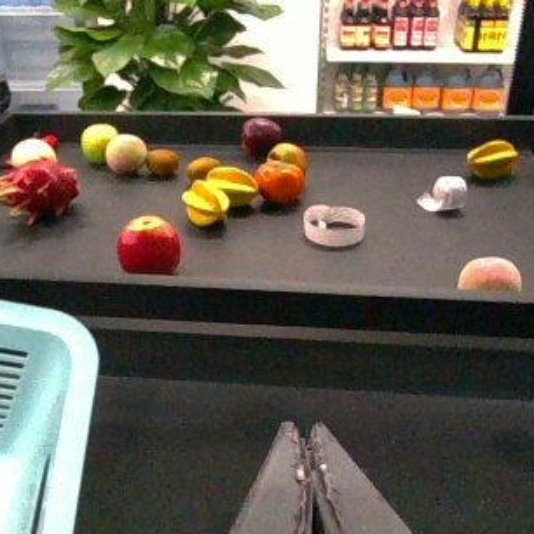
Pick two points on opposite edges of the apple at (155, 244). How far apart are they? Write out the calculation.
Actual size ~ 8.9 cm
Edges: (117, 244), (180, 244)
Size in the image = 180 - 117 = 63 px
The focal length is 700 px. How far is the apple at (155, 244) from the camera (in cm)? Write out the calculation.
Depth = focal length * actual size / size in the image = 700 * 8.9 / 63 = 98.9 cm
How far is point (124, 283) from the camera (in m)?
0.85
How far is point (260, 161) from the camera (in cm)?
138.4
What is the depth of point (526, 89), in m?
1.77
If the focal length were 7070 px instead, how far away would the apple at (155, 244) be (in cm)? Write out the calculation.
Depth = focal length * actual size / size in the image = 7070 * 8.9 / 63 = 998.8 cm
